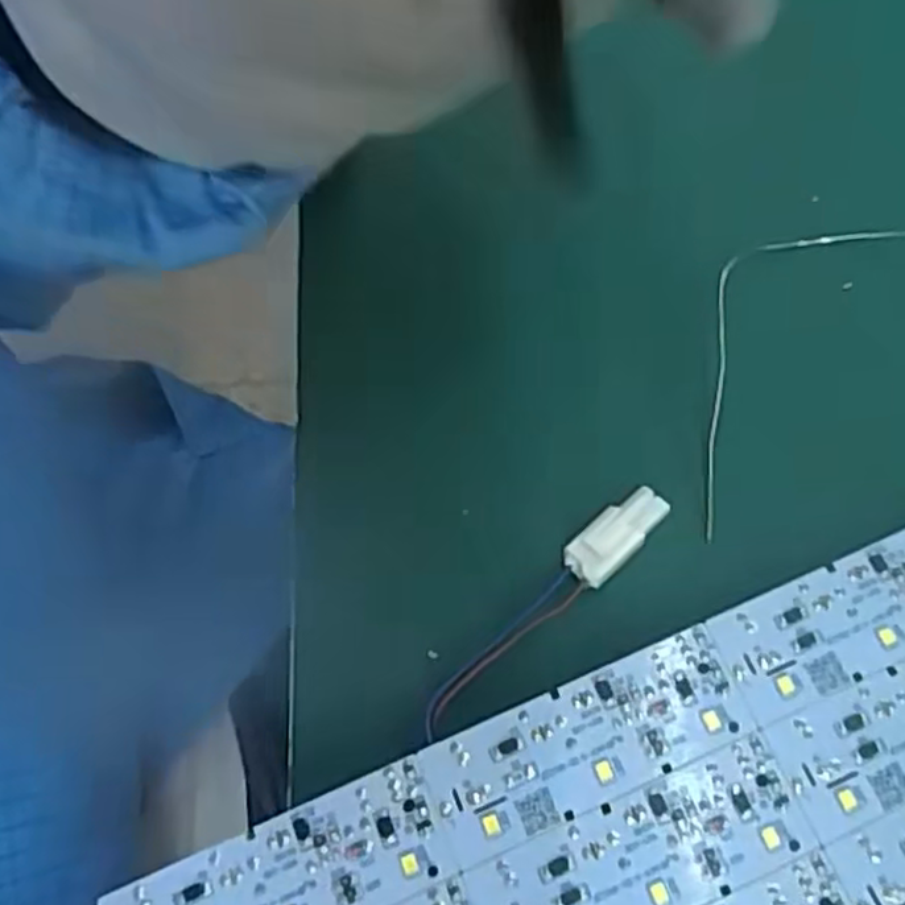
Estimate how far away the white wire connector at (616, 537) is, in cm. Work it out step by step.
Endpoints: (573, 577), (659, 495)
Physical size ≈ 2.6 cm
Apparent size = sqrt((659 - 573)^2 + (577 - 495)^2) = 119 px
Focal length ≈ 890 px
Depth = focal length * physical size / apparent size = 890 * 2.6 / 119 = 19.4 cm
